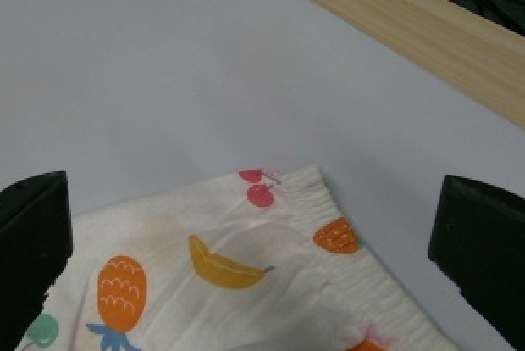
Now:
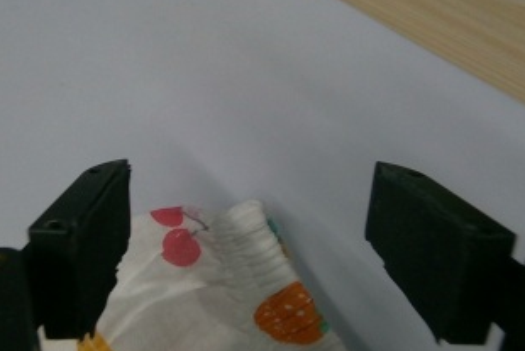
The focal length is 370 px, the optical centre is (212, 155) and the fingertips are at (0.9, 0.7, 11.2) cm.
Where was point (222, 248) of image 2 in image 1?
[291, 196]
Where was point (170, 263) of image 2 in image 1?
[253, 206]
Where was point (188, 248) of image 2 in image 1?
[266, 197]
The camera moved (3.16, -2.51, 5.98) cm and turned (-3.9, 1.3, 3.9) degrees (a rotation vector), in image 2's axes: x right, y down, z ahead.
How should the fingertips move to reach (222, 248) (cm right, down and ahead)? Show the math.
Match in image 1: (291, 196)
Lens distortion: small
Without the rotation = (291, 196) rotated by (3.9, -1.3, -3.9) degrees = (284, 165)
Parallax in y = 165 - 248 = -83 px
Pixels from centre = 165 - 155 = 10 px
Depth = (focal length * move down - pixels from centre * move ahead) / parallax = (370 * (-2.51) - 10 * 5.98) / (-83) = (-928.7 - 59.8) / (-83) = -988.5 / (-83) = 11.9 cm
Right of the camera = (x - centre x) * depth / focal length = (222 - 212) * 11.9 / 370 = 0.3 cm
Down from the camera = (y - centre y) * depth / focal length = (248 - 155) * 11.9 / 370 = 3.0 cm
Offset = (right, down, depth) - fingertips = (0.3, 3.0, 11.9) - (0.9, 0.7, 11.2) = (-0.6, 2.3, 0.7) cm
Would the fingertips close on that exact spot? no
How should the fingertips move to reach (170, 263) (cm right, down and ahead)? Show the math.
Match in image 1: (253, 206)
Lens distortion: small
Without the rotation = (253, 206) rotated by (3.9, -1.3, -3.9) degrees = (247, 178)
Parallax in y = 178 - 263 = -85 px
Pixels from centre = 178 - 155 = 23 px
Depth = (focal length * move down - pixels from centre * move ahead) / parallax = (370 * (-2.51) - 23 * 5.98) / (-85) = (-928.7 - 137.54) / (-85) = -1066.24 / (-85) = 12.5 cm
Right of the camera = (x - centre x) * depth / focal length = (170 - 212) * 12.5 / 370 = -1.4 cm
Down from the camera = (y - centre y) * depth / focal length = (263 - 155) * 12.5 / 370 = 3.6 cm
Offset = (right, down, depth) - fingertips = (-1.4, 3.6, 12.5) - (0.9, 0.7, 11.2) = (-2.3, 2.9, 1.3) cm
Would the fingertips close on that exact spot? no
